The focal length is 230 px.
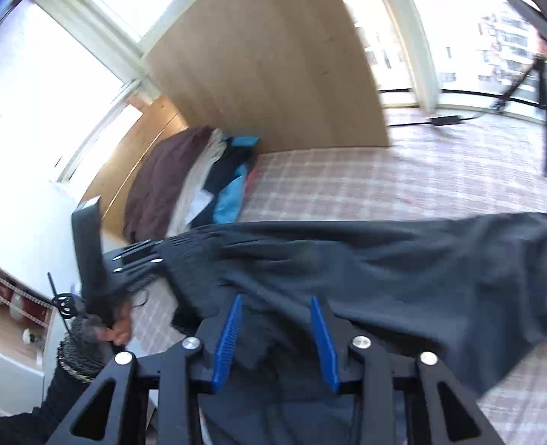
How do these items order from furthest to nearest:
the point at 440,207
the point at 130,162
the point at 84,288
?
the point at 130,162, the point at 440,207, the point at 84,288

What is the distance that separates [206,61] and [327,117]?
0.924ft

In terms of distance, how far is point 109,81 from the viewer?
514 mm

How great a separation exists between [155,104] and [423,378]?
812 millimetres

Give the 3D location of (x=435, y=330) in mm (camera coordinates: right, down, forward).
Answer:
(169, 108, 179)

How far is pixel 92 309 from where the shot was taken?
177 millimetres

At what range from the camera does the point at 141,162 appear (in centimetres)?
60.2

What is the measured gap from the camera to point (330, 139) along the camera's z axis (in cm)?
41.2

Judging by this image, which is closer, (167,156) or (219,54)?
(219,54)

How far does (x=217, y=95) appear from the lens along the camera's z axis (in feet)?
1.51

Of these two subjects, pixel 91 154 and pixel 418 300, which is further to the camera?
pixel 91 154

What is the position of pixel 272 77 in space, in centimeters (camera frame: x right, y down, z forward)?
(-0.2, -26.4, 36.6)

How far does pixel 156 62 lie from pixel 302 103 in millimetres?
416

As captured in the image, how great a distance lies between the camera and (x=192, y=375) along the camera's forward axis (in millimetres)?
58

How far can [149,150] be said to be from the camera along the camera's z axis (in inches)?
24.19

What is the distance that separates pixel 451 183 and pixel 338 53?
0.26 metres

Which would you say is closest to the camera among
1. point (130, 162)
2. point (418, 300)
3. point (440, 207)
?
point (418, 300)

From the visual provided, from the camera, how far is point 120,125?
56.4 cm

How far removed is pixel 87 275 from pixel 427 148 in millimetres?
513

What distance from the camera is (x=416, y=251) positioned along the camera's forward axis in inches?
9.32

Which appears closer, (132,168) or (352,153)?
(352,153)

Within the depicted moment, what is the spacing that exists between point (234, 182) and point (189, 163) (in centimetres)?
9.8

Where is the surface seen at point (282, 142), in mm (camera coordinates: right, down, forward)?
(18, -171, 482)
